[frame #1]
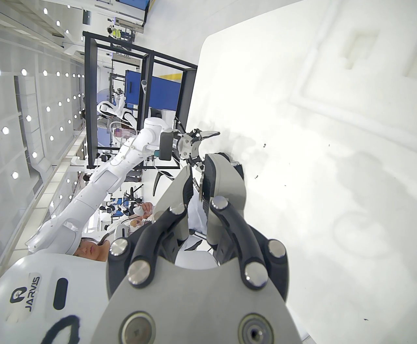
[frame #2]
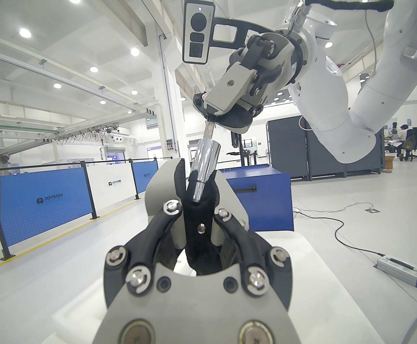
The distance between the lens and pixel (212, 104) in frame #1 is 0.587 m.
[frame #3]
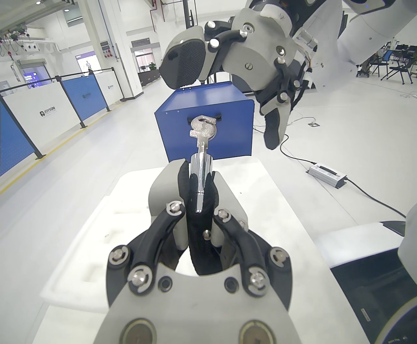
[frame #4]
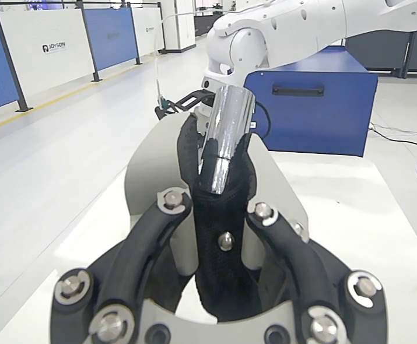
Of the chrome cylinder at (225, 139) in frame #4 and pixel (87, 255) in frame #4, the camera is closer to the chrome cylinder at (225, 139) in frame #4.
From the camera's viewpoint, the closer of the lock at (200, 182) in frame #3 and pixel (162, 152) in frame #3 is the lock at (200, 182) in frame #3.
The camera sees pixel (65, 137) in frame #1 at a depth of 5.590 m.
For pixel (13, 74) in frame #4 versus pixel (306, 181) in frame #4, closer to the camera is pixel (306, 181) in frame #4.
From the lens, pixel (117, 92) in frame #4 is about 3.760 m away.
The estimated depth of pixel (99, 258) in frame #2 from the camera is 1.653 m.
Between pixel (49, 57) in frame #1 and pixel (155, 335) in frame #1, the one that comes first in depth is pixel (155, 335) in frame #1.
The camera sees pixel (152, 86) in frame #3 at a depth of 6.900 m.
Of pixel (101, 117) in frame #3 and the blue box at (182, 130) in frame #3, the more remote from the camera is pixel (101, 117) in frame #3.
